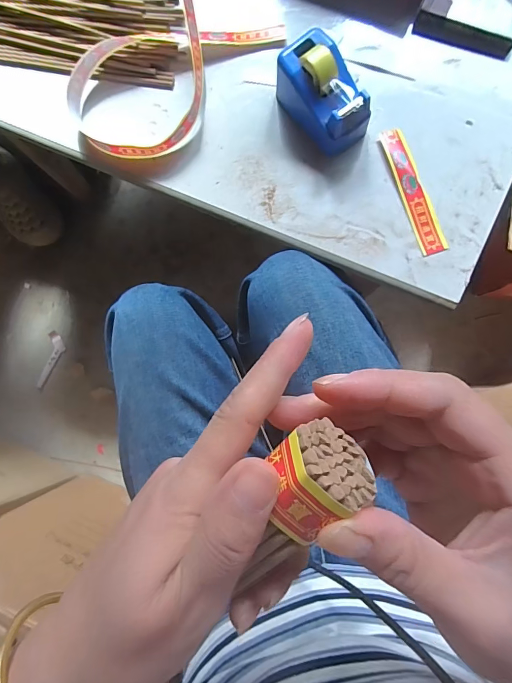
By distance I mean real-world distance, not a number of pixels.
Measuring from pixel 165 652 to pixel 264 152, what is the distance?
1.386 ft

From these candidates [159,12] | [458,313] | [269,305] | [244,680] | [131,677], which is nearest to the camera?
[131,677]

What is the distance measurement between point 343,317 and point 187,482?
0.27m

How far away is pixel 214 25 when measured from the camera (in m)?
0.42

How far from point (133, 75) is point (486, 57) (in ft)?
1.23

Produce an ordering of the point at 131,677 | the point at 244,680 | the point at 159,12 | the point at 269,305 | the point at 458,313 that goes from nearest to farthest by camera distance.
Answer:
the point at 131,677, the point at 244,680, the point at 269,305, the point at 159,12, the point at 458,313

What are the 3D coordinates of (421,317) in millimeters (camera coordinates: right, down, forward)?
(340, -50, 802)

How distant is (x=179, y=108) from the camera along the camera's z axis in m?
0.43

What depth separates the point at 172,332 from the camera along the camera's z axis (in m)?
0.39

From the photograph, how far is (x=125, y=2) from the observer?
0.43 m

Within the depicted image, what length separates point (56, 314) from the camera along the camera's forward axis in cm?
86.8

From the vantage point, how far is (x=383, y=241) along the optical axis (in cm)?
39.5

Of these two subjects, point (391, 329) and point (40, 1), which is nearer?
point (40, 1)

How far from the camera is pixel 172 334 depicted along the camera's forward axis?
391 mm

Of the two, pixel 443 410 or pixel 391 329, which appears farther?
pixel 391 329

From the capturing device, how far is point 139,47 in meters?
0.43

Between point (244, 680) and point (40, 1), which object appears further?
point (40, 1)

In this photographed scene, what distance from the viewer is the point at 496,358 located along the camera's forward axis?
784 mm

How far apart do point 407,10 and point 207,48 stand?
213 millimetres

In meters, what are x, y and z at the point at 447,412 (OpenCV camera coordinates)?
(0.064, 0.024, 0.131)

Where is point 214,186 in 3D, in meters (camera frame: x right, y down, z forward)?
(-0.045, -0.168, 0.413)

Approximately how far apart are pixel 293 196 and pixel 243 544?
362mm

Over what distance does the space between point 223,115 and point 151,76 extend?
0.315ft
